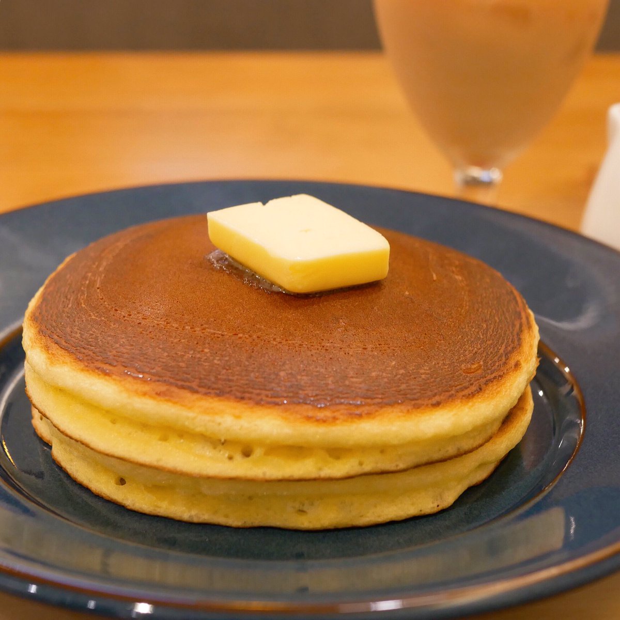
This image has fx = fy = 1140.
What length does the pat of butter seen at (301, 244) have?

47 mm

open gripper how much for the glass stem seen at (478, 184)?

17 mm

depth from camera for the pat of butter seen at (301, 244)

289 mm

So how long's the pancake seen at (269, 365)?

122 mm

